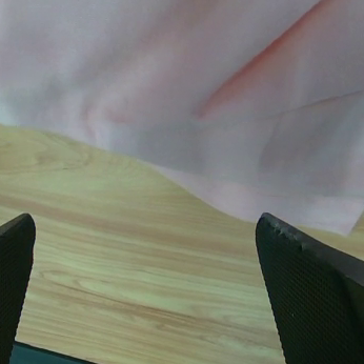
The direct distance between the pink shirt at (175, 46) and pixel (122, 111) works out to 1.6 in.
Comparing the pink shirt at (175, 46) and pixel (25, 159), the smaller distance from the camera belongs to the pink shirt at (175, 46).
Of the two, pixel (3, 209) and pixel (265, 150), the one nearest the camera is pixel (265, 150).
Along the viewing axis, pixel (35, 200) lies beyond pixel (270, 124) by 1.7 in.
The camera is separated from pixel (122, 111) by 7.9 in.
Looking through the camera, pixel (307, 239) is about 4.7 in away.
